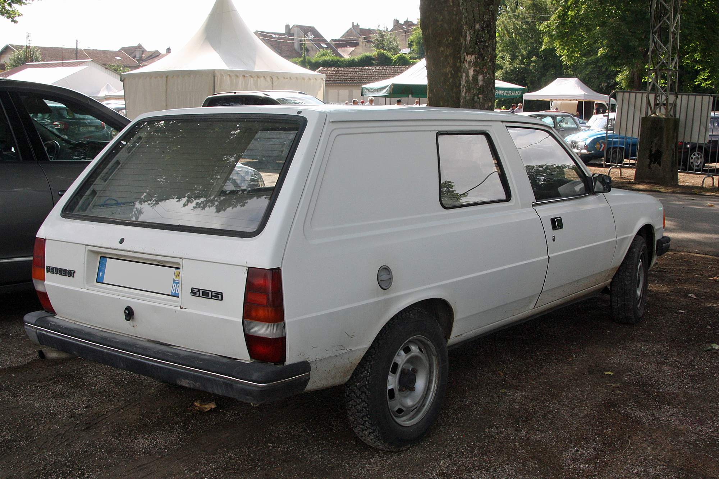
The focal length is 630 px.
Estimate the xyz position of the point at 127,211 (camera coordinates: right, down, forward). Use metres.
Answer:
(-1.13, -0.14, 3.07)

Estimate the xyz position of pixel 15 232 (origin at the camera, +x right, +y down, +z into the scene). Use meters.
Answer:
(-2.54, -0.05, 4.66)

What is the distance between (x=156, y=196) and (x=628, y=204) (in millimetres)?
3565

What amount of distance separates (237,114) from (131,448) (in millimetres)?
1738

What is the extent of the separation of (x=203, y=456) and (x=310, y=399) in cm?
82

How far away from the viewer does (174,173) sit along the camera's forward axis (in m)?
3.08

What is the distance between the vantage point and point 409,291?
3.03 meters

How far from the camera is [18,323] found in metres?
4.94

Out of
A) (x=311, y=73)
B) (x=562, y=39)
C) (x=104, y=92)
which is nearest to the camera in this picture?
(x=311, y=73)

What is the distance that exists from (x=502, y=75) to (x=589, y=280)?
171 ft

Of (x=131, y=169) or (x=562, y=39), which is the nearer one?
(x=131, y=169)

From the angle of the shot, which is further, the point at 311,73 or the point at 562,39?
the point at 562,39

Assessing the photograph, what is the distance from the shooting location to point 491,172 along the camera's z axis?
148 inches

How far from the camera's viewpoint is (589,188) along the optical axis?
4516mm

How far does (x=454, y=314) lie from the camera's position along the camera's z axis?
338 centimetres

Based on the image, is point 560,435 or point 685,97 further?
point 685,97

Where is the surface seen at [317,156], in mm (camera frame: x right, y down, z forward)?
(-186, -366, 2781)

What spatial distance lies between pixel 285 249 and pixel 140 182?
106cm

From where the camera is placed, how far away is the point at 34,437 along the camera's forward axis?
10.5 ft

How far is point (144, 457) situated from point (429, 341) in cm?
149

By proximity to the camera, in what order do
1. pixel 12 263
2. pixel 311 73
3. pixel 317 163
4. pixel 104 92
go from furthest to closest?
pixel 104 92 > pixel 311 73 > pixel 12 263 > pixel 317 163

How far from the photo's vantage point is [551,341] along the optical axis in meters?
4.77

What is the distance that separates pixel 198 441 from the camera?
3189 mm
